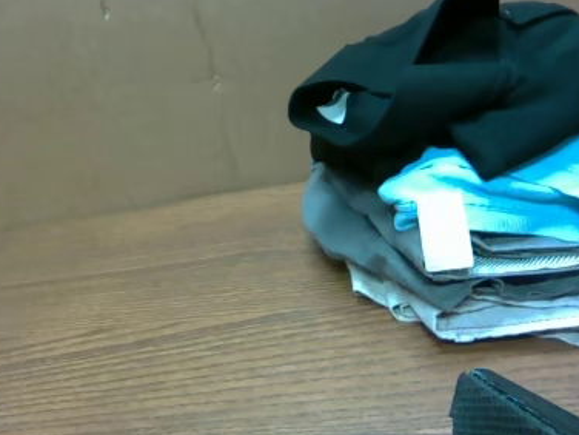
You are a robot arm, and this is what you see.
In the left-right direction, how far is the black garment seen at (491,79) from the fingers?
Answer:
0.171 m right to line up with the black garment seen at (491,79).
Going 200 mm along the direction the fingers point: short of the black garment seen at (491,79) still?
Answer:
yes
